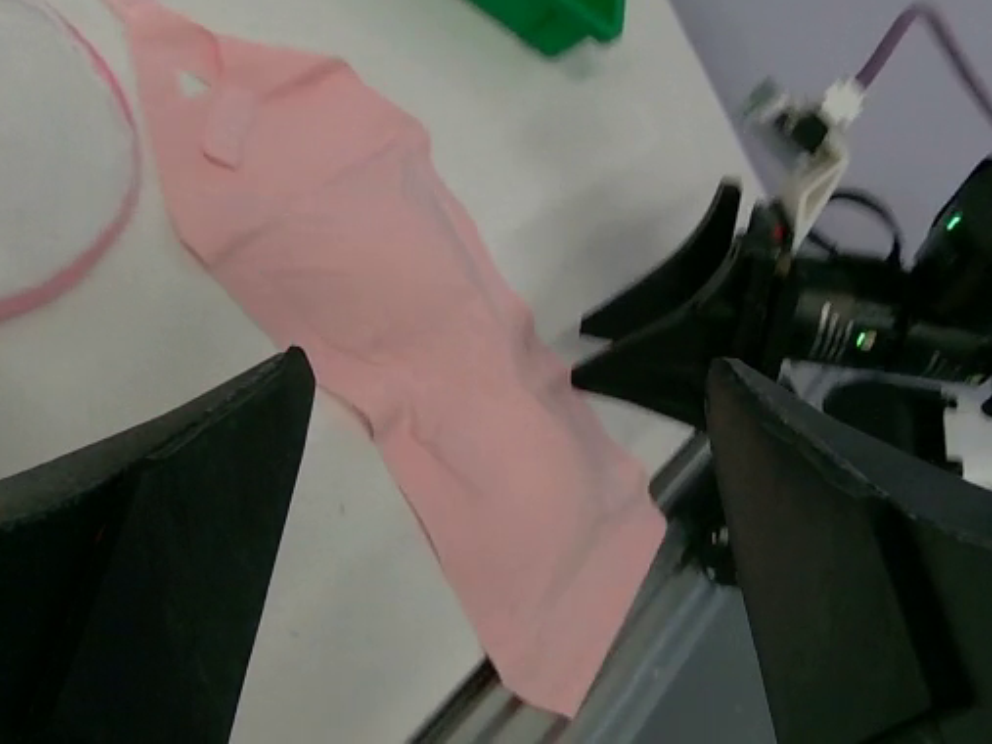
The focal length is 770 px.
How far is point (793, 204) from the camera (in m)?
0.36
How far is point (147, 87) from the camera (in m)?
0.37
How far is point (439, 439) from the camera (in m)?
0.43
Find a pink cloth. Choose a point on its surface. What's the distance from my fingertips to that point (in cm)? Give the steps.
Where the fingertips would meet: pixel (506, 370), depth: about 14.9 cm
Pink cloth: pixel (302, 186), depth: about 41.5 cm
Forward = object depth - fingertip depth = 41.5 - 14.9 = 26.6 cm
Right of the fingertips: about -12.1 cm
Down from the fingertips: about -6.8 cm
Total distance = sqrt(forward^2 + right^2 + down^2) = sqrt(26.6^2 + (-12.1)^2 + (-6.8)^2) = 30.0 cm
